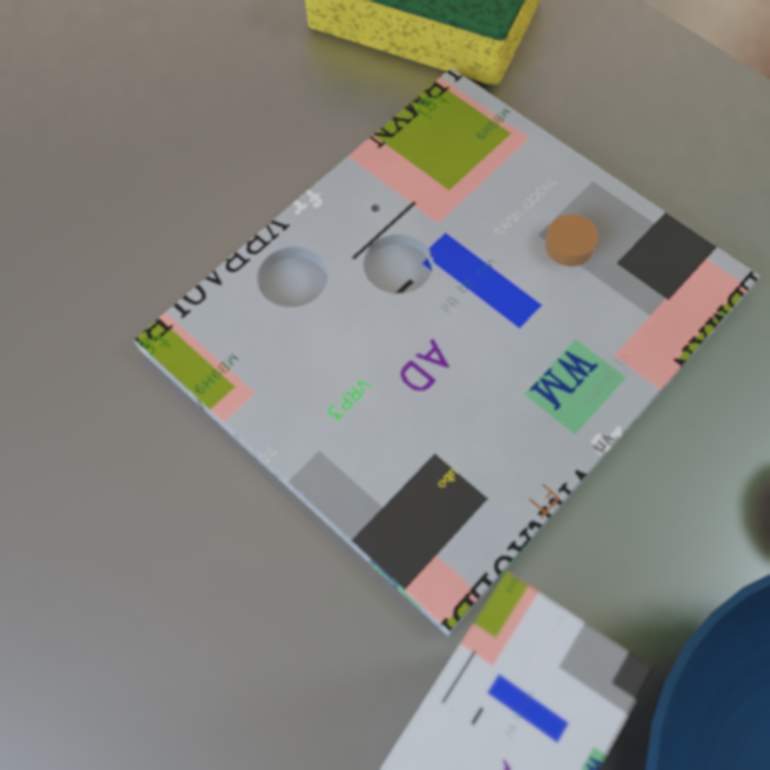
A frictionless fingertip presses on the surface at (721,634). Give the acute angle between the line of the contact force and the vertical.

68°

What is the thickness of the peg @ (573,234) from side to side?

0.022 m

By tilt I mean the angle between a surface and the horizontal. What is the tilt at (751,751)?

9°

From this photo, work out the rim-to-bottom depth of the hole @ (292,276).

0.009 m

